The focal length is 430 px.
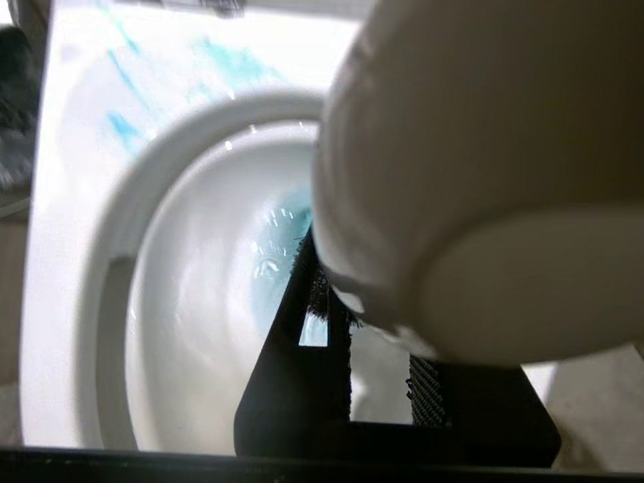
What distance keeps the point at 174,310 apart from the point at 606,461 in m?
0.683

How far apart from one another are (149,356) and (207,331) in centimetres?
5.6

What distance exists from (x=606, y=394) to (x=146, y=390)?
25.92 inches

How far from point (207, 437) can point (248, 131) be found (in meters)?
0.264

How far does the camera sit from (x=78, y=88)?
0.310 metres

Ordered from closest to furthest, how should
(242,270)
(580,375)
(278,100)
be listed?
1. (278,100)
2. (242,270)
3. (580,375)

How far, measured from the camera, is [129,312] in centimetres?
36.7

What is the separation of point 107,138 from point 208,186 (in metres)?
0.090

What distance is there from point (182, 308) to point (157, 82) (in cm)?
19.9

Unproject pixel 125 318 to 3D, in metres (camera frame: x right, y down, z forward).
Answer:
(-0.164, 0.065, 0.364)

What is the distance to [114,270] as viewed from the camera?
0.338 meters

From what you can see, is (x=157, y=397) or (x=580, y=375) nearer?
(x=157, y=397)

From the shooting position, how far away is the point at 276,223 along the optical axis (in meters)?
0.438

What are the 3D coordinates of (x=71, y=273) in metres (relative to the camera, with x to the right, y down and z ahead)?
(-0.177, 0.022, 0.307)

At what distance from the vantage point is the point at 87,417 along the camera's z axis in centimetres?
31.3

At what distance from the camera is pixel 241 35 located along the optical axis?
28.8 centimetres

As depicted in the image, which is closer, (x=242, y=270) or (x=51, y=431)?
(x=51, y=431)

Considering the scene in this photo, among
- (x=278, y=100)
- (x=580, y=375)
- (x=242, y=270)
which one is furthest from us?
(x=580, y=375)

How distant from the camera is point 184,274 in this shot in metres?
0.398

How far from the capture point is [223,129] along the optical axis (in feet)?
1.069

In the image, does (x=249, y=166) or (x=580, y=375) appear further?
(x=580, y=375)

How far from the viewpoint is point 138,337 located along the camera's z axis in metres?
0.373

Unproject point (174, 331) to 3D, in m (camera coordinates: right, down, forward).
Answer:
(-0.134, 0.082, 0.395)
